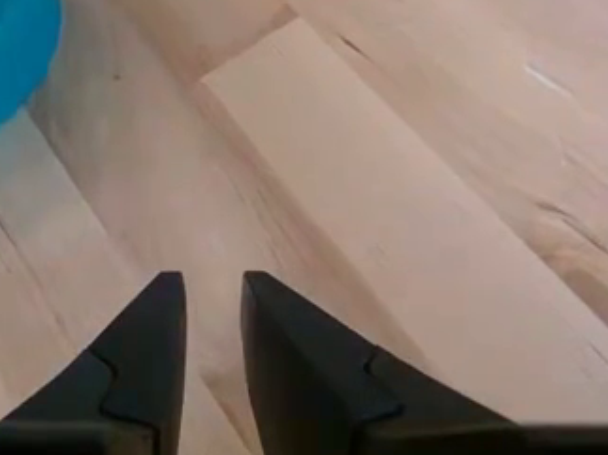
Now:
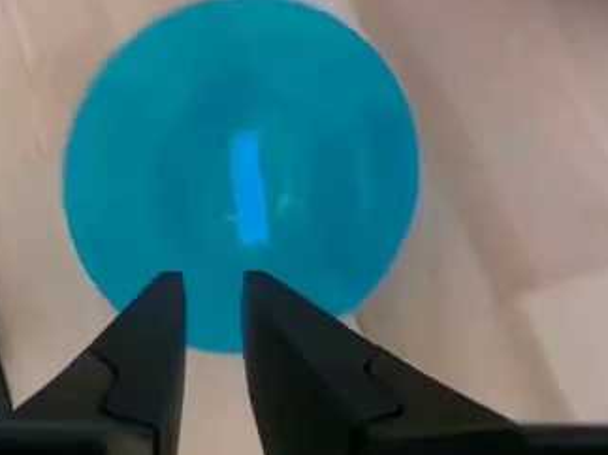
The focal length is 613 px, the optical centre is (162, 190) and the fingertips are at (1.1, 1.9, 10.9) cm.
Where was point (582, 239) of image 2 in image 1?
[243, 17]
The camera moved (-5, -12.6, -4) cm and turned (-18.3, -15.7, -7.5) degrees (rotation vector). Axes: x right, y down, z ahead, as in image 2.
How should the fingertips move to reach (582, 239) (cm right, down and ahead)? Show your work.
Same point in image 1: (243, 17)
Lens distortion: small
Corrected for the turn = (243, 17) rotated by (18.3, 15.7, 7.5) degrees = (501, -226)
Disparity in y = -226 - 239 = -465 px
Pixels from centre = -226 - 190 = -416 px
Depth = (focal length · move down - pixels from centre · move ahead) / disparity = (613 · (-12.6) - (-416) · (-4)) / (-465) = (-7723.8 - 1664) / (-465) = -9387.8 / (-465) = 20.2 cm
Right of the camera ≈ 14.0 cm
Down from the camera ≈ 1.7 cm
Offset = (right, down, depth) - fingertips = (14.0, 1.7, 20.2) - (1.1, 1.9, 10.9) = (12.9, -0.2, 9.3) cm
Between the fingers? no
